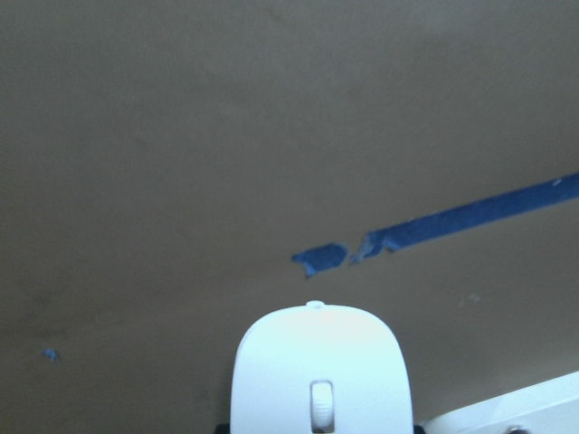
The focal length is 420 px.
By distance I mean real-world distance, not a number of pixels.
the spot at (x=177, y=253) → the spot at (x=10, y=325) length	3 inches
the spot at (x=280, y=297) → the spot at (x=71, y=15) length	5 inches
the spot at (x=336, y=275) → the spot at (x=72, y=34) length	5 inches
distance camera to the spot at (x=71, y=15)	6 inches
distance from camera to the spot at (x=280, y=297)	7 inches
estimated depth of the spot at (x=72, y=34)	6 inches
